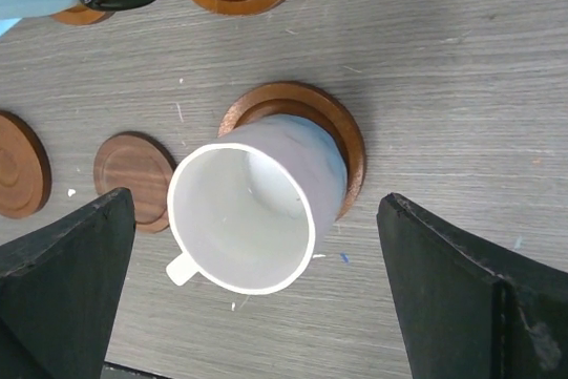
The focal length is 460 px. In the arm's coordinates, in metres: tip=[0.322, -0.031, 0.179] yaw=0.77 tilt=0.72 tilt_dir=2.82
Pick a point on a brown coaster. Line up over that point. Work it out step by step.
Brown coaster: pixel (2, 150)
Spot straight below the gripper: (353, 116)
Offset right in the image ≈ -0.339 m
Offset up in the image ≈ -0.058 m
Image right, in the arm's axes = (cos(yaw), sin(yaw)) = (cos(0.77), sin(0.77)) = (0.718, 0.696)
Image up, in the arm's axes = (-sin(yaw), cos(yaw)) = (-0.696, 0.718)
Move = offset right · image right + offset up · image up = -0.339 · (0.718, 0.696) + (-0.058) · (-0.696, 0.718) = (-0.203, -0.278) m
Target = tip + move = (0.322, -0.031) + (-0.203, -0.278) = (0.119, -0.309) m
Length of the move = √((-0.203)² + (-0.278)²) = 0.344 m
Lined up before moving (within 0.02 m)? 0.344 ≥ 0.02, so no
